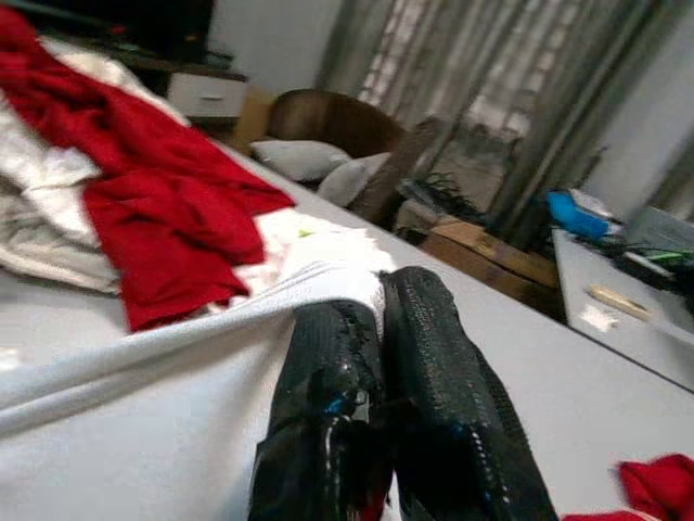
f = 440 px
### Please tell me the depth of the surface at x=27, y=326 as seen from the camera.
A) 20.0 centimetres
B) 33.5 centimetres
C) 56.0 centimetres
B) 33.5 centimetres

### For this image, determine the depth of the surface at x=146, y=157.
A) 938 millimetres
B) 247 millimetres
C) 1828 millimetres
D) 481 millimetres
D) 481 millimetres

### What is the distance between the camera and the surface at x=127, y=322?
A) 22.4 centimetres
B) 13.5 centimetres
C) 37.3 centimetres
C) 37.3 centimetres

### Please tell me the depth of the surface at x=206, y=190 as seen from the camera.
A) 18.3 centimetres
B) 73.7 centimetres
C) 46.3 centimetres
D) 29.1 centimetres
C) 46.3 centimetres

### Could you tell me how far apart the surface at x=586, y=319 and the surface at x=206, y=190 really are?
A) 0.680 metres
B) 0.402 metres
A) 0.680 metres

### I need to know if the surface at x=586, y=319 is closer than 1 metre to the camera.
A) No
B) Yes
B) Yes

